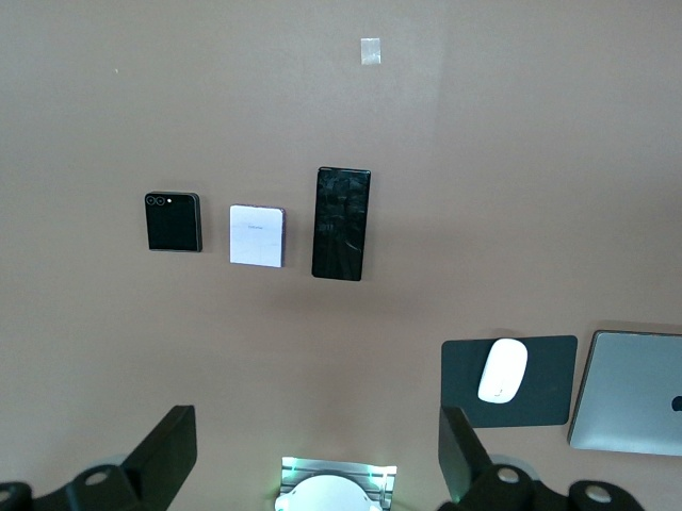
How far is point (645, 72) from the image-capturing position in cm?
51.0

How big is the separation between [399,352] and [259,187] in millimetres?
324

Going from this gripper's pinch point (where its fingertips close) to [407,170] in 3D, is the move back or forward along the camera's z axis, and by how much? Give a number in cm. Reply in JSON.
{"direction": "forward", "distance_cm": 39.3}

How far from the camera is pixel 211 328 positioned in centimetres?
63.7

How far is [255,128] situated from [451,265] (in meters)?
0.33

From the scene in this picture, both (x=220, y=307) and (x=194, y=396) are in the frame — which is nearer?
(x=220, y=307)

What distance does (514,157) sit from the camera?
0.55 metres

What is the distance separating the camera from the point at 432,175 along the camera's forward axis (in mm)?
558

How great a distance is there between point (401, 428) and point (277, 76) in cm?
56.7

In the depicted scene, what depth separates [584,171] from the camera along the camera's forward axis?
549 millimetres

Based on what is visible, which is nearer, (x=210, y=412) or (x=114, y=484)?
(x=114, y=484)

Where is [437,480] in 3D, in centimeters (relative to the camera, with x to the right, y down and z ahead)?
(16.1, 38.3, 71.2)

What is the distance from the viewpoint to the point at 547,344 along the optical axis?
0.63 metres

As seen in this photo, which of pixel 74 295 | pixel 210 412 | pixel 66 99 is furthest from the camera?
pixel 210 412

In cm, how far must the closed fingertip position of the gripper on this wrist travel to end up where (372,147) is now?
44.2

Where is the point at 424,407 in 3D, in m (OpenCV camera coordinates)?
(0.130, 0.239, 0.667)

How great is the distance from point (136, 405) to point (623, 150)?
82.5 cm

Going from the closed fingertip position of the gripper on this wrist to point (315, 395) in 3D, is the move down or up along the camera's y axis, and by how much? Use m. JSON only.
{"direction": "down", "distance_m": 0.157}

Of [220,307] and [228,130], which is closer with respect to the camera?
[228,130]

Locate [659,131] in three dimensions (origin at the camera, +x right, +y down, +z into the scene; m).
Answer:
(0.408, -0.167, 0.530)

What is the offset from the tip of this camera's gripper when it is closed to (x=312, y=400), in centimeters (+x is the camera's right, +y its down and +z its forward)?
(-4.1, 16.7, 50.6)

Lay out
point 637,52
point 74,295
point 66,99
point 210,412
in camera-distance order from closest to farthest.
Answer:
point 637,52 < point 66,99 < point 74,295 < point 210,412

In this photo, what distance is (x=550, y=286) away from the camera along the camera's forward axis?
0.60 metres

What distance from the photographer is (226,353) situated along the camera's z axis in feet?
2.13

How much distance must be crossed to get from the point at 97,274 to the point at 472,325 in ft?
1.87

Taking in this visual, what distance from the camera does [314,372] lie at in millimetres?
654

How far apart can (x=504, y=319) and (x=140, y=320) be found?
1.828 ft
